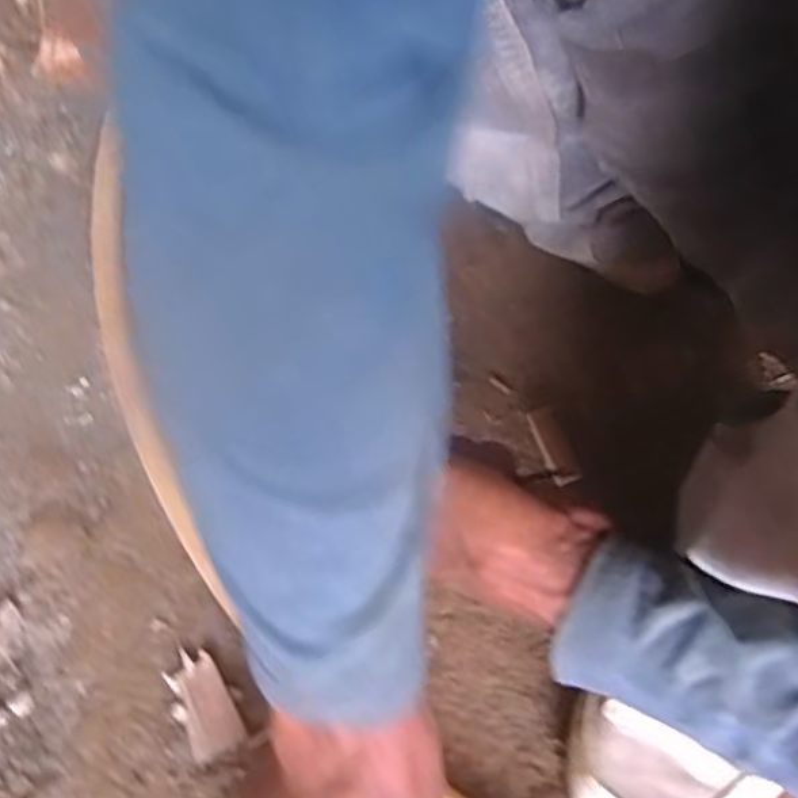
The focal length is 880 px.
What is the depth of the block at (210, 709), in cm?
45.2
